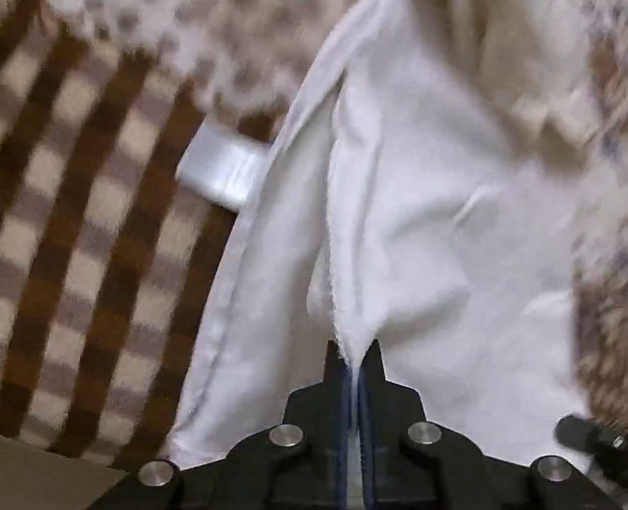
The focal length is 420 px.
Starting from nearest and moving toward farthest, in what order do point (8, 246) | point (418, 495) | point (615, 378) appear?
point (418, 495) → point (8, 246) → point (615, 378)

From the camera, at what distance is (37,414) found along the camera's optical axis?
0.129 m

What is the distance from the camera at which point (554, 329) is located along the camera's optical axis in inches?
10.22

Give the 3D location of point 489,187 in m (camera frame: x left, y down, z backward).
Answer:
(-0.104, -0.040, -0.228)

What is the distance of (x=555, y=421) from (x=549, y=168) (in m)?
0.188

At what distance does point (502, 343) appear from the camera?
23.1cm

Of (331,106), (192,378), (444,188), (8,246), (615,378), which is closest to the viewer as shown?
(8,246)

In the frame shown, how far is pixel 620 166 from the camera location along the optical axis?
0.331m

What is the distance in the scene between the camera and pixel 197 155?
0.159m

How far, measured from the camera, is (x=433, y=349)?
20.0cm

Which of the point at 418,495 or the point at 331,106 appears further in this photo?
the point at 331,106

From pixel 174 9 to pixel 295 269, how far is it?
0.127 m

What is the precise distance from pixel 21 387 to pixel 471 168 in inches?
9.71

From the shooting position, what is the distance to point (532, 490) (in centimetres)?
6.0

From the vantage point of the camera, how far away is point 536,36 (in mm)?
206

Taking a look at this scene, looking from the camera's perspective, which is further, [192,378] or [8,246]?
[192,378]

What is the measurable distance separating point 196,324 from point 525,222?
8.14 inches

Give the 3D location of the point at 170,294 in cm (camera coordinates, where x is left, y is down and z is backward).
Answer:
(5.6, 1.6, -15.3)

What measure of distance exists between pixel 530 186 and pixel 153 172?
229mm

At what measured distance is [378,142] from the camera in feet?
0.559

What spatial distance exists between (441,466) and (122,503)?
0.058 meters

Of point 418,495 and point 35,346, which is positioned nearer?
point 418,495

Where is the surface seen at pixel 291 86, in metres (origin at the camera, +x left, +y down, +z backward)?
(0.011, -0.077, -0.178)
